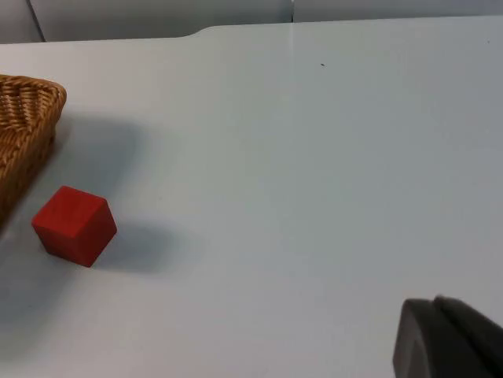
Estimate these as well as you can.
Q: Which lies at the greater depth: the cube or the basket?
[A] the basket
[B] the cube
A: A
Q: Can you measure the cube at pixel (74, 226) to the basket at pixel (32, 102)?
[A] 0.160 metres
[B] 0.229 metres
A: B
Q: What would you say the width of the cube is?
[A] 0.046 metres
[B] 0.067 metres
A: B
